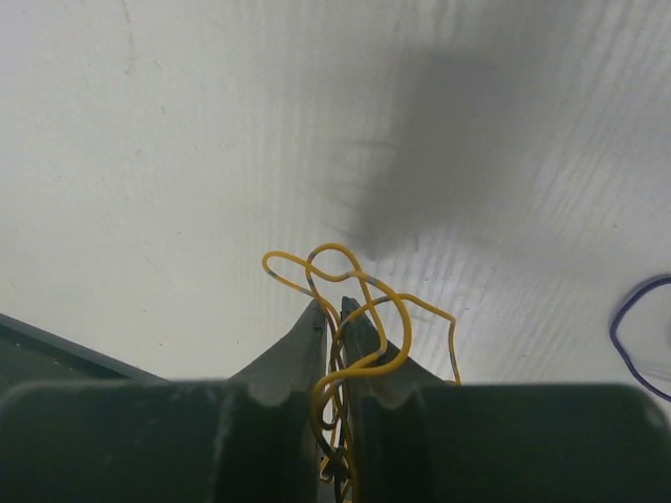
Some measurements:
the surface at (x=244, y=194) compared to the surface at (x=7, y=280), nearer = the surface at (x=244, y=194)
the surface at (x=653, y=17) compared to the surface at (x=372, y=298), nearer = the surface at (x=653, y=17)
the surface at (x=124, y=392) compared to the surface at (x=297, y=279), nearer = the surface at (x=124, y=392)
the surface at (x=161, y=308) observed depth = 0.226 meters
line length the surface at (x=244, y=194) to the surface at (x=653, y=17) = 0.128 meters
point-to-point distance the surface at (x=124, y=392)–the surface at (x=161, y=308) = 0.209 meters
